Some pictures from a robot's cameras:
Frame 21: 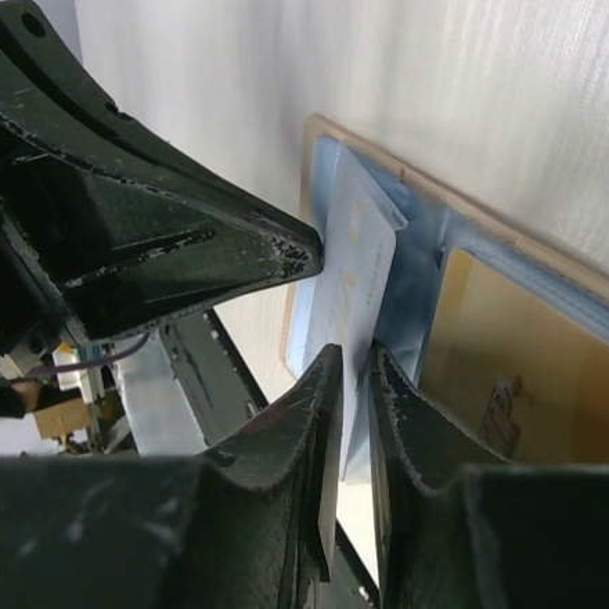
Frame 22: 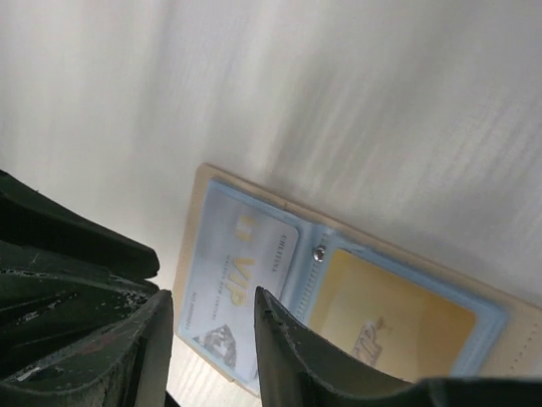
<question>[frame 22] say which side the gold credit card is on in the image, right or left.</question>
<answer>right</answer>
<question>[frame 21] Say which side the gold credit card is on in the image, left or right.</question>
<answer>right</answer>
